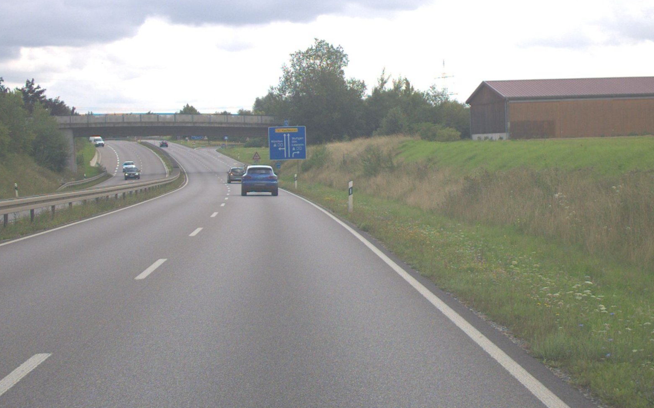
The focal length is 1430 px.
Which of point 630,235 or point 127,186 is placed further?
point 127,186

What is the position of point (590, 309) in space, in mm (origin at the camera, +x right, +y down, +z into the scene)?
(2685, 1063, 14626)

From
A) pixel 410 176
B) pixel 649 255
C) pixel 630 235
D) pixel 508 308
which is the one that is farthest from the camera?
pixel 410 176

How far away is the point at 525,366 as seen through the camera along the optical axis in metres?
10.9

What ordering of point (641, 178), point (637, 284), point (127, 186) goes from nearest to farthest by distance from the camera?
point (637, 284)
point (641, 178)
point (127, 186)

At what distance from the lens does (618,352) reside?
36.9 ft

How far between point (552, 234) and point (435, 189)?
27.5 meters

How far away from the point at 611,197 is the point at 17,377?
22.4 meters

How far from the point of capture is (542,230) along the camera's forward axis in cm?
3082

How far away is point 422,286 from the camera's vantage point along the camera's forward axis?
1790 cm

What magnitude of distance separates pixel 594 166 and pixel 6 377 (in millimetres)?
28746

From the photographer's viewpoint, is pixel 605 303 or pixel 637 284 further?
pixel 637 284

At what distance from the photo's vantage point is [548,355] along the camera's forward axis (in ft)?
37.2

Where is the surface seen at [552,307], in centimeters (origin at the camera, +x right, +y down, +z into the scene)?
(232, 106, 1478)

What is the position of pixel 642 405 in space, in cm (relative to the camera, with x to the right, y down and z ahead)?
(200, 126, 909)

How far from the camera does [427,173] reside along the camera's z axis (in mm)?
64929

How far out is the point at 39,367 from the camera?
425 inches

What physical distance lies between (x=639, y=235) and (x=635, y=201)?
1731 mm

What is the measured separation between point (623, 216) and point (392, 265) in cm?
646

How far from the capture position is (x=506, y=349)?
1191 cm

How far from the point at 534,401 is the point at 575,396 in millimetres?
279

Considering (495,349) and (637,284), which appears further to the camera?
(637,284)

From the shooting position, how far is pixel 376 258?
76.9 ft
